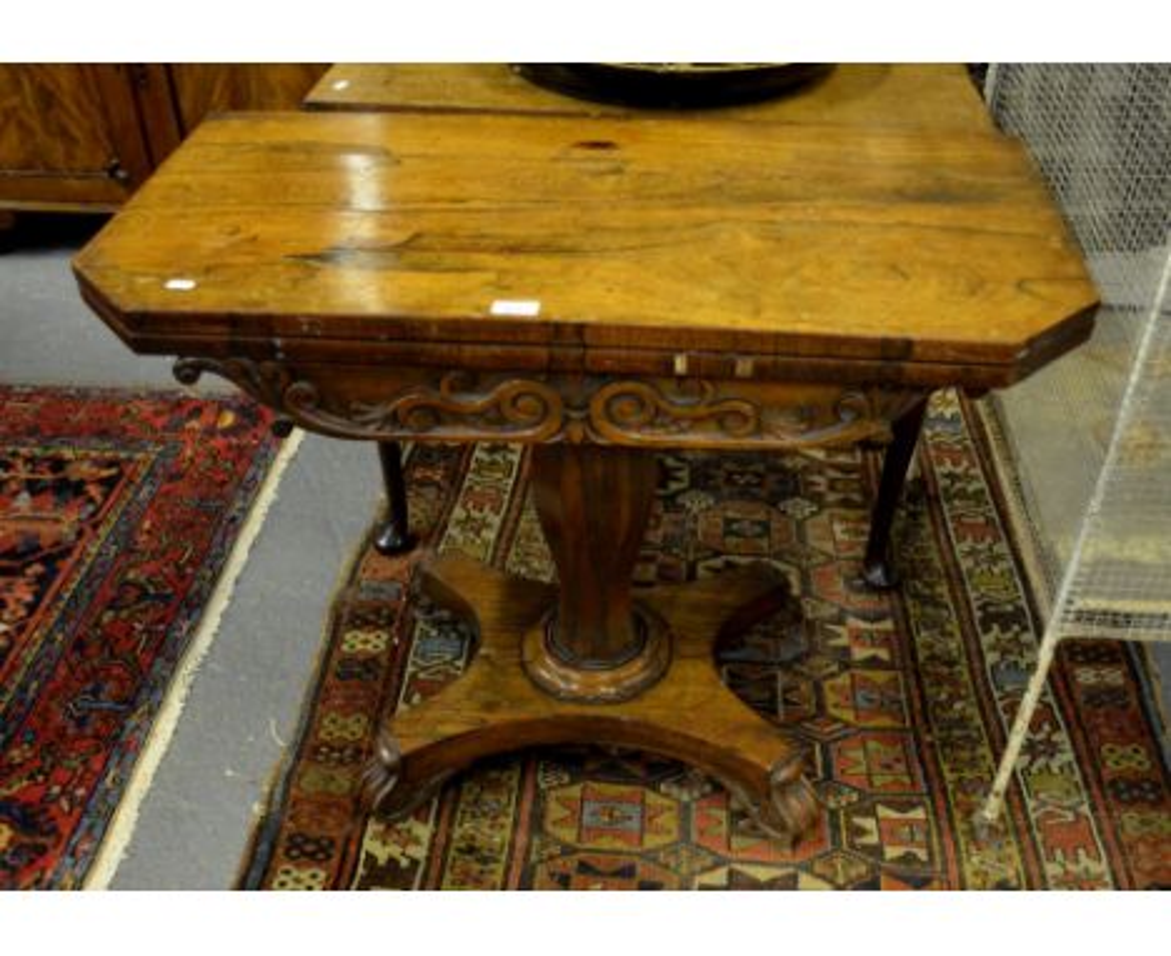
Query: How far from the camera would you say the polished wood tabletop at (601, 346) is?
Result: 153.8 cm
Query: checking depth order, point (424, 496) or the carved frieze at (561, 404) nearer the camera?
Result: the carved frieze at (561, 404)
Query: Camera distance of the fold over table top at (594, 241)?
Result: 163.9 cm
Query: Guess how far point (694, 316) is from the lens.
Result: 153.2 cm
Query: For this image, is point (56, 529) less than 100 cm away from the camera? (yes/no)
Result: no
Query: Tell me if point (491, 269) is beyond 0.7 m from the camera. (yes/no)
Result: yes
